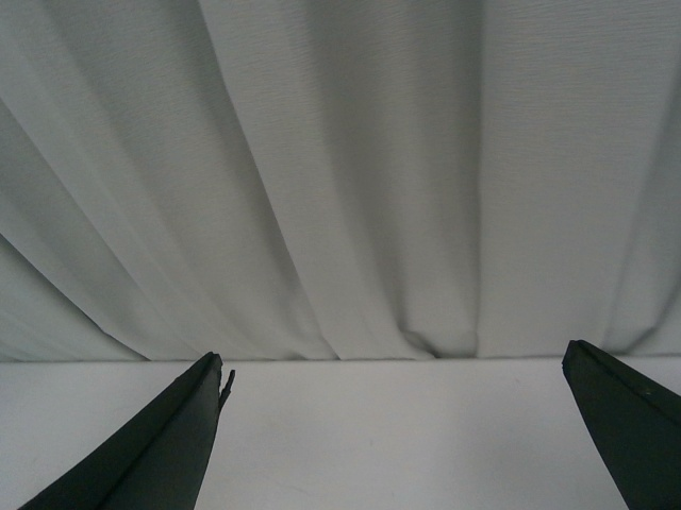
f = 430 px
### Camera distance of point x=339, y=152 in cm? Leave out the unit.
22.6

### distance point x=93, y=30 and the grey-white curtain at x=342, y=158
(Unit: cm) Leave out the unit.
13.7

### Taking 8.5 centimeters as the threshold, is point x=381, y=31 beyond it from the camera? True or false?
True

